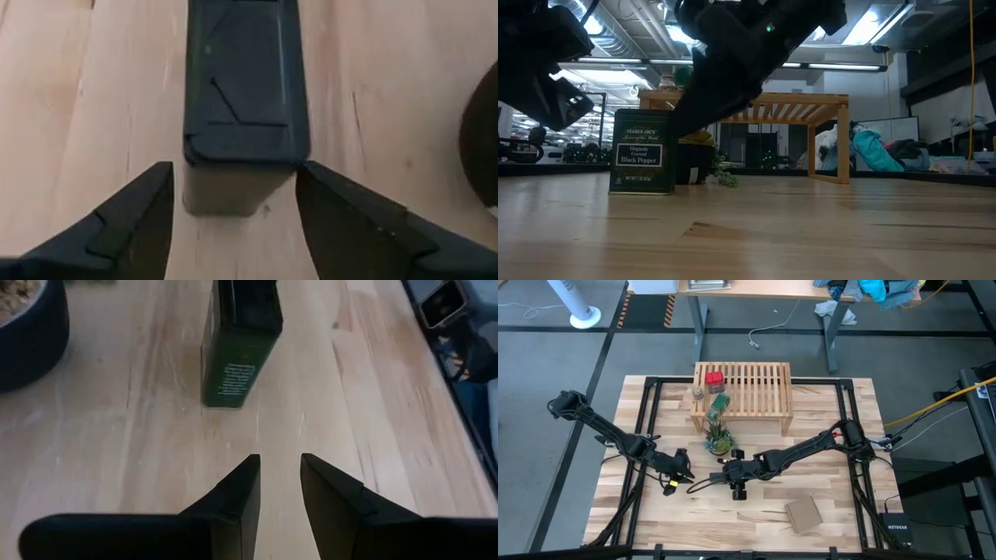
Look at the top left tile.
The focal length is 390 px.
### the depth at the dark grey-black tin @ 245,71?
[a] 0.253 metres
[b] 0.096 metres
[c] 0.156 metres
b

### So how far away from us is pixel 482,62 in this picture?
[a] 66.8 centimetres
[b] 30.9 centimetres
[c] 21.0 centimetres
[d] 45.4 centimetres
c

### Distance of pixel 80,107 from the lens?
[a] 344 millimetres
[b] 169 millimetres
b

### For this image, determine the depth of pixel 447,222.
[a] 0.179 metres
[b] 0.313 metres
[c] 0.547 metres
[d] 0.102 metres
a

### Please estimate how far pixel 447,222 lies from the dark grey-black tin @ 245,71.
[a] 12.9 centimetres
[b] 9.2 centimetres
a

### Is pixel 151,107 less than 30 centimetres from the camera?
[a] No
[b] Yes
b

